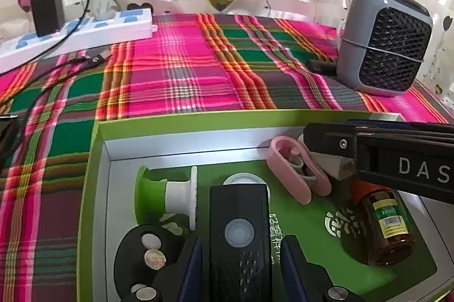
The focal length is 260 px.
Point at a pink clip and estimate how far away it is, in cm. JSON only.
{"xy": [287, 157], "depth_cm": 17.7}
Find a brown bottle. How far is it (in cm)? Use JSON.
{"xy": [390, 242], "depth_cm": 12.1}
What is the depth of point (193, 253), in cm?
10.4
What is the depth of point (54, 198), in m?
0.141
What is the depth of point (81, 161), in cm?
16.2
